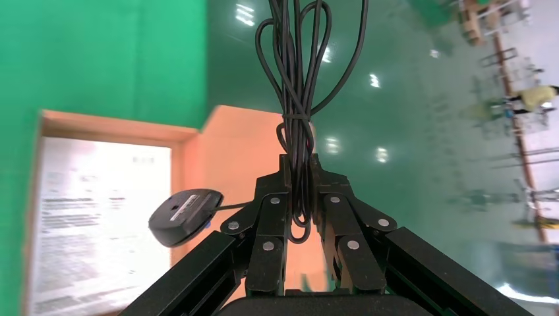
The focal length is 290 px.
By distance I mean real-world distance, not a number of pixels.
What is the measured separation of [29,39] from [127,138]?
15.4 centimetres

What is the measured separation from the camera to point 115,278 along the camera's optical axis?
35.2 centimetres

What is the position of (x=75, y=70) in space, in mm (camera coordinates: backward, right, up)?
(-366, -265, 117)

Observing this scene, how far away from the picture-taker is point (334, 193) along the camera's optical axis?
0.119m

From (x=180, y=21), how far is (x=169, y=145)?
0.729 feet

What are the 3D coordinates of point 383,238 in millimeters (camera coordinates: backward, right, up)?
(-98, 35, -26)

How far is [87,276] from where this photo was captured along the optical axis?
334 mm

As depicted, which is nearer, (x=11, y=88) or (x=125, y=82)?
(x=11, y=88)

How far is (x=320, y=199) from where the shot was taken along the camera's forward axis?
120 millimetres

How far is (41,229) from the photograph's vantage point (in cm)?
31.4

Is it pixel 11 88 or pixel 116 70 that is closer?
pixel 11 88

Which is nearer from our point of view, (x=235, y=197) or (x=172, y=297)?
(x=172, y=297)

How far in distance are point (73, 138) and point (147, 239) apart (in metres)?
0.158

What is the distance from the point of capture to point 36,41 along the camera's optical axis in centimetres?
34.3

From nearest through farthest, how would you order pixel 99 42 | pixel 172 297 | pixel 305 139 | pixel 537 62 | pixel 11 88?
pixel 172 297, pixel 305 139, pixel 11 88, pixel 99 42, pixel 537 62

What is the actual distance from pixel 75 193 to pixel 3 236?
7.3cm

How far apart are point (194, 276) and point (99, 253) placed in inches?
13.39

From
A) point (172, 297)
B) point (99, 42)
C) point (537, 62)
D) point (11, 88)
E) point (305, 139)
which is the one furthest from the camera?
point (537, 62)

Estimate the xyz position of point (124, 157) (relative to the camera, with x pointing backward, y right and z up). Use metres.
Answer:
(-0.384, -0.211, 0.006)

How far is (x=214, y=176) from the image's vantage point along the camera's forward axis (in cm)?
40.8

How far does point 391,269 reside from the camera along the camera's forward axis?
0.097m

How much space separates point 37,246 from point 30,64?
0.210 meters

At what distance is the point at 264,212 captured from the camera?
0.107 m
